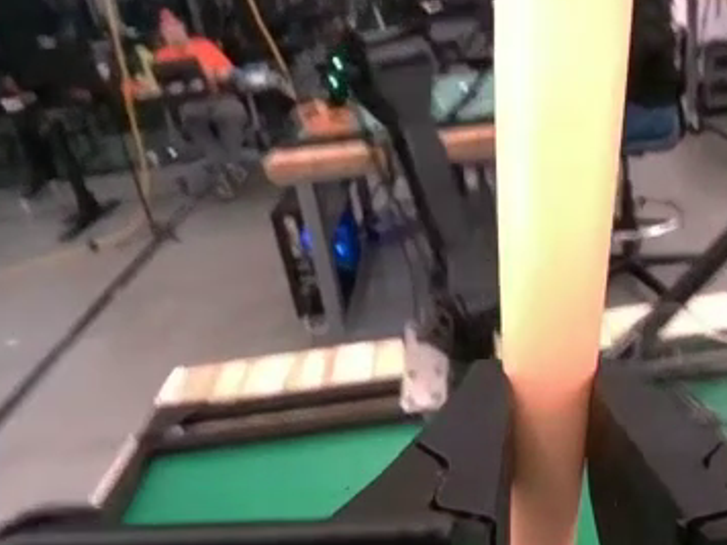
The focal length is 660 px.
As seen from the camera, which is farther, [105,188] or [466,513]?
[105,188]

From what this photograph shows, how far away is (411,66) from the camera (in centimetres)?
65.0

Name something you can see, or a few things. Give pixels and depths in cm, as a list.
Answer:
- tan-handled fork (556, 209): 7.7 cm

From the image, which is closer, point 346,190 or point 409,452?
point 409,452

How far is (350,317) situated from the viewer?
243.2 centimetres

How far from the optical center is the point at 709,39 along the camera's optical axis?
4.23 metres

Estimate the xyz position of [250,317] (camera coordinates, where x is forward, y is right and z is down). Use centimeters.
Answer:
(295.3, -46.3, 19.2)

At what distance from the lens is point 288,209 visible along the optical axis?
2745 millimetres

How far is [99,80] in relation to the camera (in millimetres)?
4061

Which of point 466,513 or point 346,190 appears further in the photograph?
point 346,190

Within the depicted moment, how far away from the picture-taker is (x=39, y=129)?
438.6 centimetres

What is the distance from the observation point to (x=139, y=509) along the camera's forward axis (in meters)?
0.69

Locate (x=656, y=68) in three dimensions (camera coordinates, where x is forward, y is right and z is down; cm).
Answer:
(208.6, 98.2, -69.1)

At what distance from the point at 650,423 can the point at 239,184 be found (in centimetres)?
488.7

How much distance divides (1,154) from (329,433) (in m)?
5.29

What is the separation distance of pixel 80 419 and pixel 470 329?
6.966 ft

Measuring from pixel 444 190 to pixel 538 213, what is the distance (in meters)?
0.60

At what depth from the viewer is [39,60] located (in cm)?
398.0
